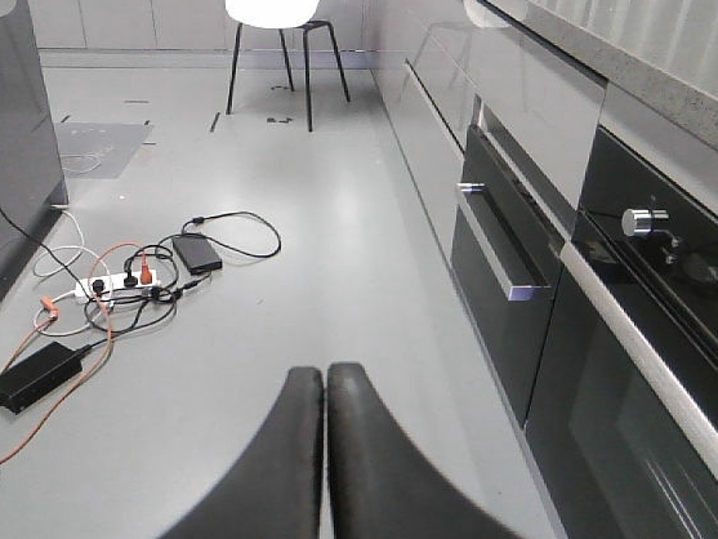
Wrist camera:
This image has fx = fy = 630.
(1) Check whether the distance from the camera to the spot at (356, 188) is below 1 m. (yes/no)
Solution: No
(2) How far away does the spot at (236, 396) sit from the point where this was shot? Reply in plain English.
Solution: The depth at the spot at (236, 396) is 1.42 m.
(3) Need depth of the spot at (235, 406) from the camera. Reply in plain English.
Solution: The distance between the lens and the spot at (235, 406) is 1.39 m.
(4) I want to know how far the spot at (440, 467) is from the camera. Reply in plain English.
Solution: From the viewpoint of this photo, the spot at (440, 467) is 1.28 m away.
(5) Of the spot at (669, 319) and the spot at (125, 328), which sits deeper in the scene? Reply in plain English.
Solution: From the camera's viewpoint, the farther of the spot at (669, 319) and the spot at (125, 328) is the spot at (125, 328).
